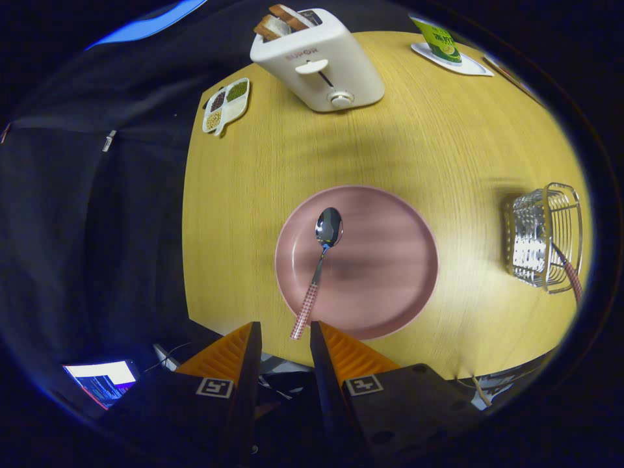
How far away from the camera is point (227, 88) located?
16.05 inches

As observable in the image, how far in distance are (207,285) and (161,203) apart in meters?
0.565

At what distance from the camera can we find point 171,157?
0.714 metres

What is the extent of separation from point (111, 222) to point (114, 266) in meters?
0.206

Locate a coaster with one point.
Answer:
(472,67)

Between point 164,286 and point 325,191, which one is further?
point 164,286

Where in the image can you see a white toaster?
(320, 65)

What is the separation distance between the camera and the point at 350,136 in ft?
0.903

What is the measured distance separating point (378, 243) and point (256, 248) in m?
0.198

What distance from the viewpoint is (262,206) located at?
34.2 cm

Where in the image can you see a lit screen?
[102, 379]

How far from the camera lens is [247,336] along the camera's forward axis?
0.365ft

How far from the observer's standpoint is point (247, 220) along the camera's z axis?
356mm

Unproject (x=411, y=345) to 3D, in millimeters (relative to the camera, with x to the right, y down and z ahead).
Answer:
(135, 162, 219)

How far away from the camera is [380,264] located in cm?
24.8

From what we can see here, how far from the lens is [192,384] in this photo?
0.053 m

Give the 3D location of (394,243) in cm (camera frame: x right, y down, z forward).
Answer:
(9.9, 1.2, 24.0)

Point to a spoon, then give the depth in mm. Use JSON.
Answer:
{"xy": [321, 260], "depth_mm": 280}

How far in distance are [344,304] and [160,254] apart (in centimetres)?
80.6

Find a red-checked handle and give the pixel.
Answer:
(572, 275)

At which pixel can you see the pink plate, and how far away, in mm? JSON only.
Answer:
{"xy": [385, 272], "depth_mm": 244}

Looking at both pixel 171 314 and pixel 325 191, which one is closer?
pixel 325 191

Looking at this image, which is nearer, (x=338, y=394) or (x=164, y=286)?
(x=338, y=394)
